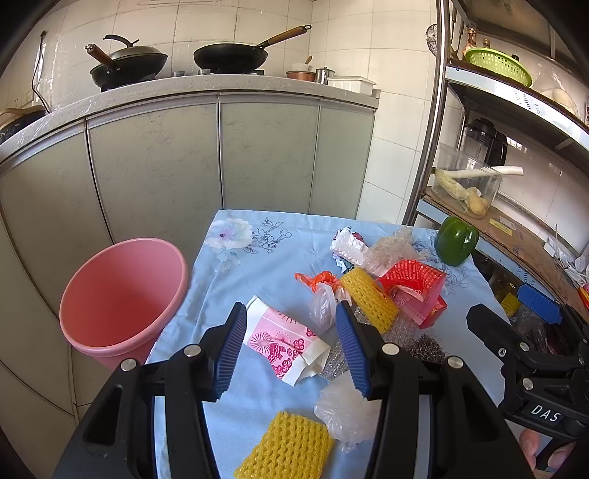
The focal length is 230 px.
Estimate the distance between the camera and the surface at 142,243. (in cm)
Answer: 32.5 cm
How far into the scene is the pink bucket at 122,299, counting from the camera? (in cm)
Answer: 33.9 cm
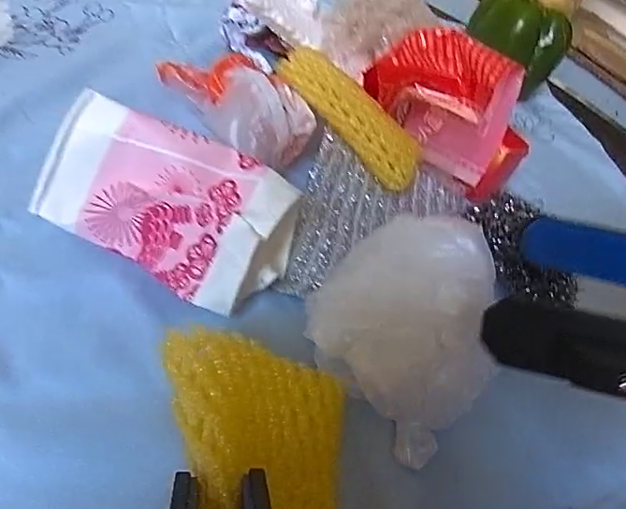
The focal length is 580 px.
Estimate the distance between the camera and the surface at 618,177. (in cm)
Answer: 41.6 cm
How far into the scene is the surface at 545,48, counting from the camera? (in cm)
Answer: 41.4 cm
